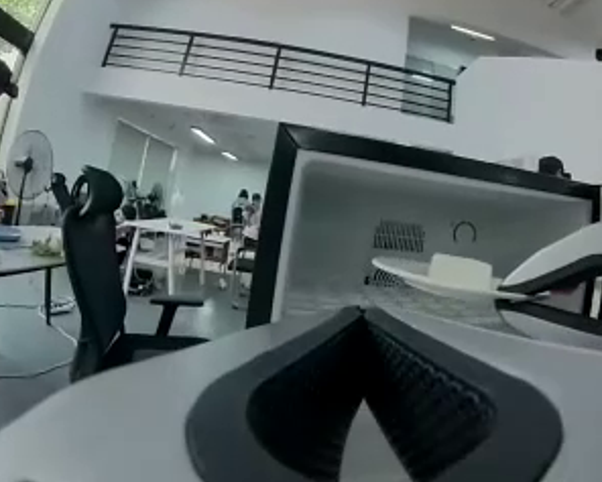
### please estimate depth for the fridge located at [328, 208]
0.47 m.

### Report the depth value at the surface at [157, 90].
4.38 m.

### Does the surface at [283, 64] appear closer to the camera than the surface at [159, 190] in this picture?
Yes.

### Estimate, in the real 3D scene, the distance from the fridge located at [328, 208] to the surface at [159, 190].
6.03 m.

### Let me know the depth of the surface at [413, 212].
0.48 m.

